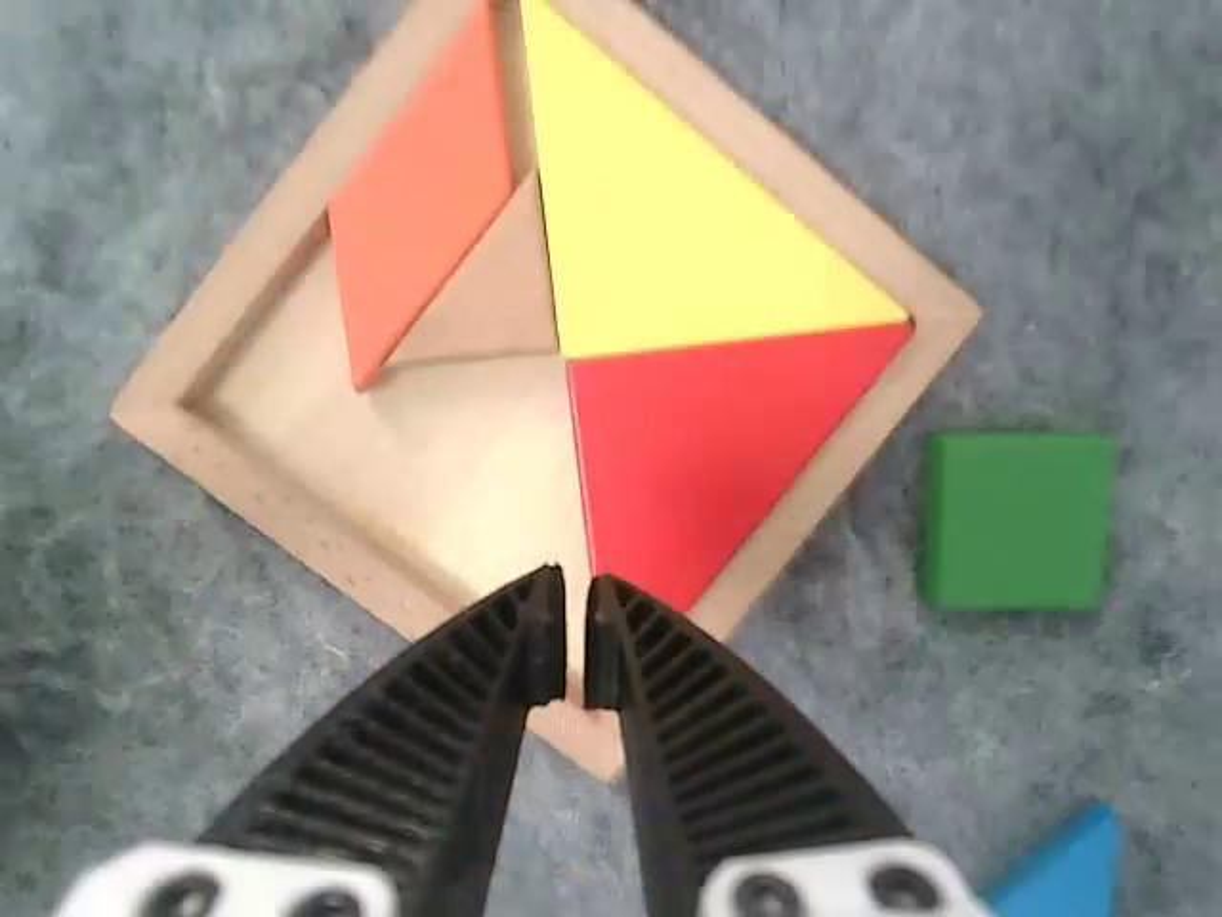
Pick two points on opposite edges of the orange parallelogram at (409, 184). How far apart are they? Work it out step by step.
True size: about 2.6 cm
Endpoints: (367, 153), (480, 237)
Size in pixels = sqrt((480 - 367)^2 + (237 - 153)^2) = 141 px
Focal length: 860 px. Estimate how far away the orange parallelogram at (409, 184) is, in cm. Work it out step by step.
Distance from the camera = focal length * true size / size in pixels = 860 * 2.6 / 141 = 15.9 cm
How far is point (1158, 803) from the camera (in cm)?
19.0
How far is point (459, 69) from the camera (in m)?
0.161
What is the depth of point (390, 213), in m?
0.163
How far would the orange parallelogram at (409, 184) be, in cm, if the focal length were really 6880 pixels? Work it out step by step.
Distance from the camera = focal length * true size / size in pixels = 6880 * 2.6 / 141 = 126.9 cm
